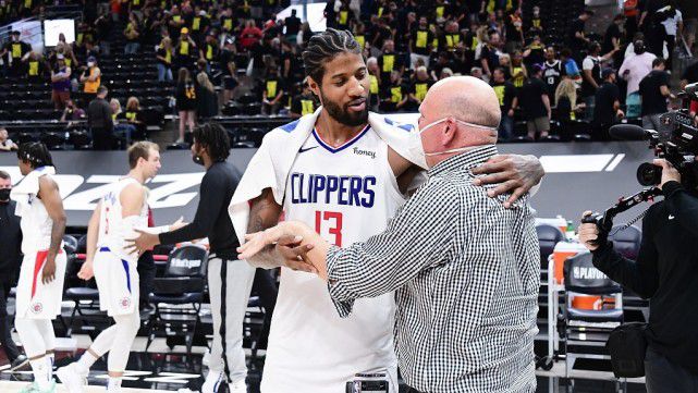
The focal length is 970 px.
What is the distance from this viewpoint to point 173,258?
33.3 ft

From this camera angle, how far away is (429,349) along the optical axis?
8.39 ft

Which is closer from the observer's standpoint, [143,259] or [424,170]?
[424,170]

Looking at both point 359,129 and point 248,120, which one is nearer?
point 359,129

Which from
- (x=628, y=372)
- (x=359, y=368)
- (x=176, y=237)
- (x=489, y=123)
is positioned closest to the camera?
(x=489, y=123)

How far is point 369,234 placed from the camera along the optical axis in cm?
321

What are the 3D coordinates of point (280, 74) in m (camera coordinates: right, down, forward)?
(-1.32, -2.34, 18.56)

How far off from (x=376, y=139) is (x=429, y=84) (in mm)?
12542

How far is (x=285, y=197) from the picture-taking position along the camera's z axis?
329 centimetres

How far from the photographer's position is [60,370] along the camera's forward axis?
7594mm

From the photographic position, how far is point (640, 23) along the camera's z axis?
16.0 meters

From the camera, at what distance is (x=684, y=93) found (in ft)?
13.8

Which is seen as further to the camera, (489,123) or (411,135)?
(411,135)

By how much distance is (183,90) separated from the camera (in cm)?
1642

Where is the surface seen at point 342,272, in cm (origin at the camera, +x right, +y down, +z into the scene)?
(-2, 21, 262)

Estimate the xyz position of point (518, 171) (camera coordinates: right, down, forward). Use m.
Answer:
(0.46, -0.07, 2.64)

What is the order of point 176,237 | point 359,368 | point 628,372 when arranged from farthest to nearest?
point 176,237 > point 628,372 > point 359,368

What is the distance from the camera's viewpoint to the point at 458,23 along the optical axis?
19.4 meters

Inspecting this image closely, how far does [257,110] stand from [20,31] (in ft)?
38.6

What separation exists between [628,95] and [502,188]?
11.9 m

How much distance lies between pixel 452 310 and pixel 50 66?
72.5ft

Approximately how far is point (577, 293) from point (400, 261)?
21.0 ft

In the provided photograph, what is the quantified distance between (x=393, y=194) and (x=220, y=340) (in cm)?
430
